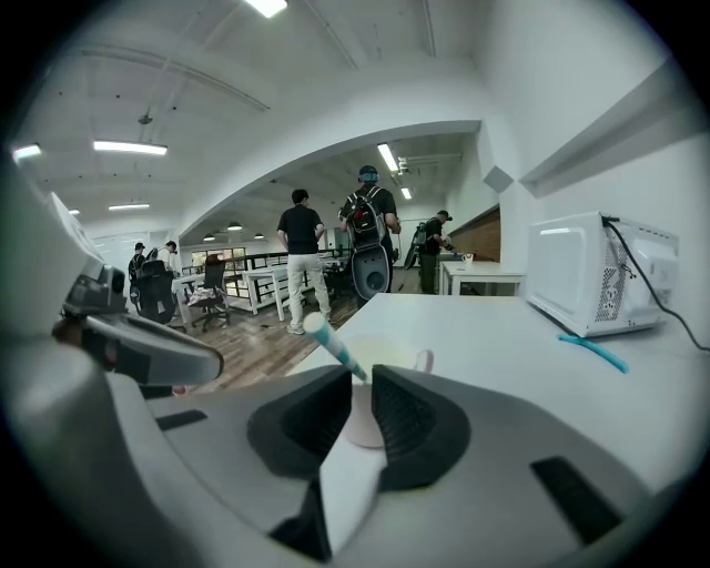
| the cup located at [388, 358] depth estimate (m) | 0.14 |
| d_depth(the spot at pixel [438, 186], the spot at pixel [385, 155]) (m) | 1.64 |
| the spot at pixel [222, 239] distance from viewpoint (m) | 4.89 |
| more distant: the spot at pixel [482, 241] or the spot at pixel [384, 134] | spot at pixel [482, 241] |
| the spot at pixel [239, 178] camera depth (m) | 2.22 |
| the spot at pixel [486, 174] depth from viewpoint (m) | 1.17 |
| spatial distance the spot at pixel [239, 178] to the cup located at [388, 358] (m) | 3.46 |
